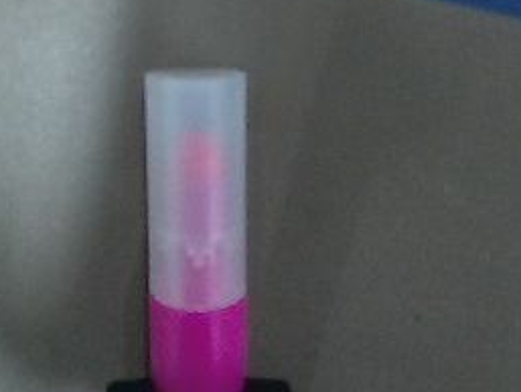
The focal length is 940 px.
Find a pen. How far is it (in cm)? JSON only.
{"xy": [193, 104], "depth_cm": 14.9}
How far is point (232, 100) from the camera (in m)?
0.151
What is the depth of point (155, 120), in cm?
15.2
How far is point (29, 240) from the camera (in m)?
0.162
